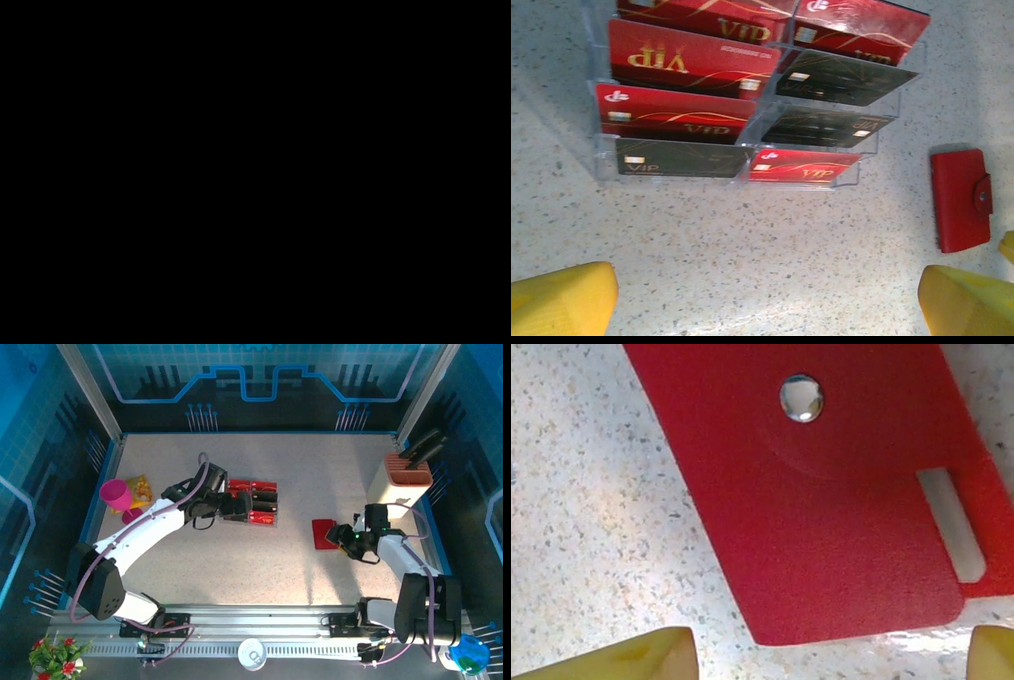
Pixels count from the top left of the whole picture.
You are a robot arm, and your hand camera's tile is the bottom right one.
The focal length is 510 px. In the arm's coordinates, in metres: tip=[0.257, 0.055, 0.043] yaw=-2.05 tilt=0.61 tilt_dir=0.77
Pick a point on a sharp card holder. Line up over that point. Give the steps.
Sharp card holder: pixel (822, 497)
Going straight down, the gripper lands at: (885, 600)
Offset right in the picture ~ -0.016 m
Offset up in the picture ~ 0.021 m
Picture right, in the arm's axes = (cos(yaw), sin(yaw)) = (cos(-2.05), sin(-2.05)) = (-0.461, -0.887)
Picture up, in the arm's axes = (-sin(yaw), cos(yaw)) = (0.887, -0.461)
Move = offset right * picture right + offset up * picture up = -0.016 * (-0.461, -0.887) + 0.021 * (0.887, -0.461) = (0.026, 0.005) m
Goal = tip + move = (0.257, 0.055) + (0.026, 0.005) = (0.283, 0.060) m
Length of the move = sqrt(0.026**2 + 0.005**2) = 0.026 m
Lined up before moving (within 0.02 m)? 0.026 >= 0.02, so no
